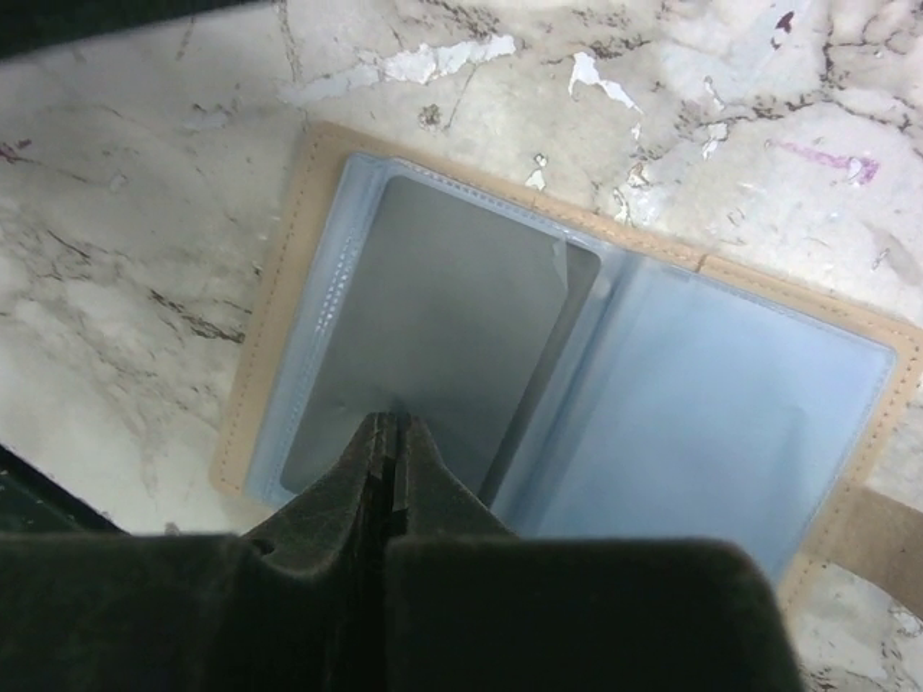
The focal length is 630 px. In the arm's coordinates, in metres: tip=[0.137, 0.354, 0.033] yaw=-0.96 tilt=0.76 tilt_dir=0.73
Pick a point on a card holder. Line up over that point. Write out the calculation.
Card holder: pixel (746, 418)
Where the gripper would land: (411, 412)
Error right in the picture ≈ 0.085 m
Error up in the picture ≈ 0.001 m
Picture right, in the arm's axes = (cos(yaw), sin(yaw)) = (cos(-0.96), sin(-0.96)) = (0.574, -0.819)
Picture up, in the arm's axes = (-sin(yaw), cos(yaw)) = (0.819, 0.574)
Move = error right * picture right + error up * picture up = 0.085 * (0.574, -0.819) + 0.001 * (0.819, 0.574) = (0.050, -0.069) m
Goal = tip + move = (0.137, 0.354) + (0.050, -0.069) = (0.187, 0.285) m
Distance to move = sqrt(0.050^2 + (-0.069)^2) = 0.085 m
Already lined up (within 0.02 m)? 0.085 >= 0.02, so no
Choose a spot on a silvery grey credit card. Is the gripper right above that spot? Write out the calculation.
Silvery grey credit card: pixel (457, 303)
Where the gripper would land: (411, 412)
Error right in the picture ≈ 0.012 m
Error up in the picture ≈ 0.029 m
Picture right, in the arm's axes = (cos(yaw), sin(yaw)) = (cos(-0.96), sin(-0.96)) = (0.574, -0.819)
Picture up, in the arm's axes = (-sin(yaw), cos(yaw)) = (0.819, 0.574)
Move = error right * picture right + error up * picture up = 0.012 * (0.574, -0.819) + 0.029 * (0.819, 0.574) = (0.031, 0.007) m
Goal = tip + move = (0.137, 0.354) + (0.031, 0.007) = (0.168, 0.361) m
Distance to move = sqrt(0.031^2 + 0.007^2) = 0.032 m
Lined up (within 0.02 m)? 0.032 >= 0.02, so no
